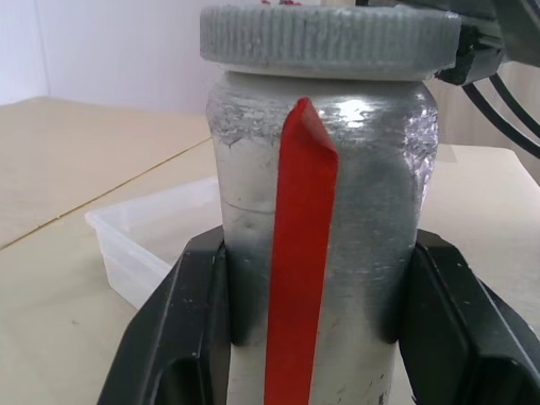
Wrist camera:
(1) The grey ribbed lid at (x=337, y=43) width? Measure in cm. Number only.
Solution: 1.0
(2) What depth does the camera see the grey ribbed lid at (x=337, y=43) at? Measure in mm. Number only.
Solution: 62
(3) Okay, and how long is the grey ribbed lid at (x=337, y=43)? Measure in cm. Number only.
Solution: 4.2
